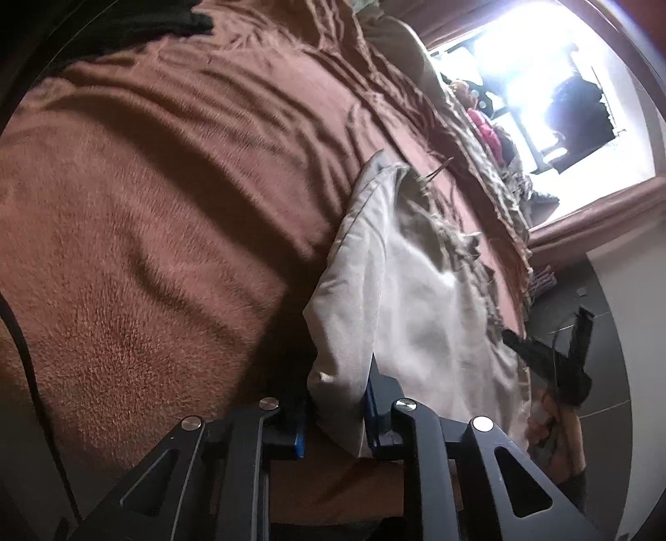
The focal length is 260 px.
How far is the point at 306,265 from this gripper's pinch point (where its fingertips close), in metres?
0.06

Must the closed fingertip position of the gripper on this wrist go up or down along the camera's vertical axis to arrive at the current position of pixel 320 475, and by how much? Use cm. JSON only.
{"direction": "down", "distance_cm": 6.5}

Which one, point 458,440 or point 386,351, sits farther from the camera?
point 386,351

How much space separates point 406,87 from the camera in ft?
2.04

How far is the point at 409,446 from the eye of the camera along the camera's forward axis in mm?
61

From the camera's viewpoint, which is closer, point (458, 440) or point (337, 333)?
point (458, 440)

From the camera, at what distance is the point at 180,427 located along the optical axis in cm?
6.1

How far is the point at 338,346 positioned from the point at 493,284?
1.589ft

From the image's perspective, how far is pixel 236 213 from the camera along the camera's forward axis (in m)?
0.13

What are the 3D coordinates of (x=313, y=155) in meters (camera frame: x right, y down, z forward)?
(-0.020, -0.114, 0.199)

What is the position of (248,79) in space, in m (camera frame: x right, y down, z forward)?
(-0.084, -0.203, 0.175)

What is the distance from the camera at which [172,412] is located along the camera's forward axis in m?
0.08

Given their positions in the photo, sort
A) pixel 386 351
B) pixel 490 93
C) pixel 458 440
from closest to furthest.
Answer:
pixel 458 440, pixel 386 351, pixel 490 93

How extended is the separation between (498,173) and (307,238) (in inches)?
72.43

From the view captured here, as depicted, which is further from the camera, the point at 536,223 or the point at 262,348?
the point at 536,223

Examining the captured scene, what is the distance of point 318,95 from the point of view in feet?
0.90

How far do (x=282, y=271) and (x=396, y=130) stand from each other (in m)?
0.51

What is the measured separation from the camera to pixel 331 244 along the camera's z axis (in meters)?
0.18

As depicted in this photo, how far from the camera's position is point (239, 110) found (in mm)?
155

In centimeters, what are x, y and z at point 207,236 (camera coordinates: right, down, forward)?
(-6.3, -2.6, 11.3)

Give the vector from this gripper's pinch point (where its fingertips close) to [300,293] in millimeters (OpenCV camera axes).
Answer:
(-20, -32, 13)

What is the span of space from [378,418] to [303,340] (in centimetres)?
6.9

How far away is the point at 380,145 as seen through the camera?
0.35 m

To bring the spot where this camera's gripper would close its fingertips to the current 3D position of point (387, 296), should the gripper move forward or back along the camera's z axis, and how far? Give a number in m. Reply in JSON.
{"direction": "forward", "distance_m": 0.053}

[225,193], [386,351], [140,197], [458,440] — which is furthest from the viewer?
[386,351]

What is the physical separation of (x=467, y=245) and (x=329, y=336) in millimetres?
380

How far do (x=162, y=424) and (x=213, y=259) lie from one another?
0.08 m
